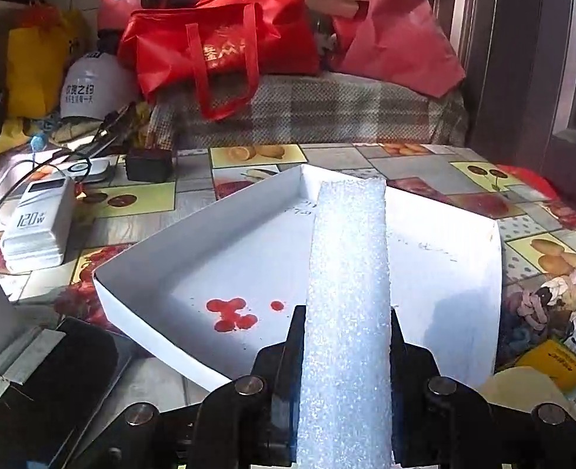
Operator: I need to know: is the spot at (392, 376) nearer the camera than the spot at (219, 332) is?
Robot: yes
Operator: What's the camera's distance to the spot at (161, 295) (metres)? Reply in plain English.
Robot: The range from the camera to the spot at (161, 295) is 0.270 metres.
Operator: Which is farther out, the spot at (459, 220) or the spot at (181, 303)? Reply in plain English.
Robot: Between the spot at (181, 303) and the spot at (459, 220), the one that lies farther from the camera is the spot at (459, 220).
